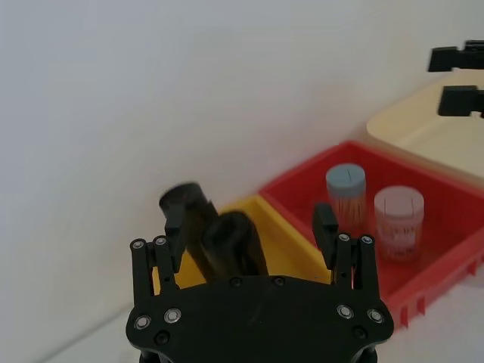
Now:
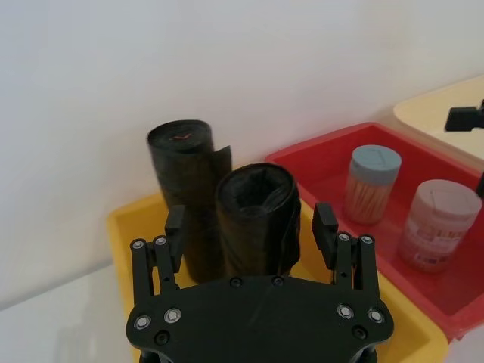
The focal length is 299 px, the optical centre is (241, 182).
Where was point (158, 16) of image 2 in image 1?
[153, 116]
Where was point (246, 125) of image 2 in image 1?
[237, 170]
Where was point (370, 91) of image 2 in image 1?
[340, 115]
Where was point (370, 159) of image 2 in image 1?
[340, 177]
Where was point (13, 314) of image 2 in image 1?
[92, 339]
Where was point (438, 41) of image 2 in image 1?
[394, 59]
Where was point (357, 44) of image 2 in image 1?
[316, 84]
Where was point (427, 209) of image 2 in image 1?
[381, 213]
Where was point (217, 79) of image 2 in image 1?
[205, 144]
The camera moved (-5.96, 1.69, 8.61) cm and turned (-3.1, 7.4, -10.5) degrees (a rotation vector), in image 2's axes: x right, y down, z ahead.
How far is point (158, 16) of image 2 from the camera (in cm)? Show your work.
Match in image 1: (153, 116)
Lens distortion: small
Without the rotation = (153, 116) rotated by (3.1, -7.4, 10.5) degrees = (124, 76)
Parallax in y = 76 - 16 = 60 px
Pixels from centre = 76 - 182 = -106 px
Depth = (focal length * move down - pixels from centre * move ahead) / parallax = (299 * 1.69 - (-106) * 8.61) / 60 = (505.31 - (-912.66)) / 60 = 1417.97 / 60 = 23.6 cm
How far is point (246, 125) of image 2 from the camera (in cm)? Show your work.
Match in image 1: (237, 170)
Lens distortion: small
Without the rotation = (237, 170) rotated by (3.1, -7.4, 10.5) degrees = (202, 150)
Parallax in x = 202 - 246 = -44 px
Pixels from centre = 202 - 241 = -39 px
Depth = (focal length * move right - pixels from centre * move ahead) / parallax = (299 * (-5.96) - (-39) * 8.61) / (-44) = (-1782.04 - (-335.79)) / (-44) = -1446.25 / (-44) = 32.9 cm
